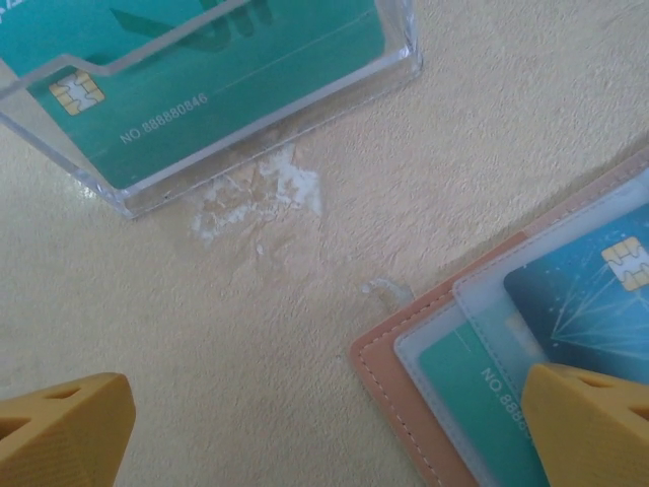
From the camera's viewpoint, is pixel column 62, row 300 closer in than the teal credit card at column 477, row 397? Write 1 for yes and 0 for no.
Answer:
0
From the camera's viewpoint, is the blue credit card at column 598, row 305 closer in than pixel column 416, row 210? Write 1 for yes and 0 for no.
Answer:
1
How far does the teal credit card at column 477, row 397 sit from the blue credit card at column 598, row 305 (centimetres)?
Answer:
My estimate is 3.6 cm.
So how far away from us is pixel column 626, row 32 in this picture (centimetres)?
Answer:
11.1 cm, roughly.
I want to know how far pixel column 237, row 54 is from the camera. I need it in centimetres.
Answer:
Roughly 10.1 cm.
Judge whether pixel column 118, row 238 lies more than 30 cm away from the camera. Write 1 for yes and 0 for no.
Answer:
0
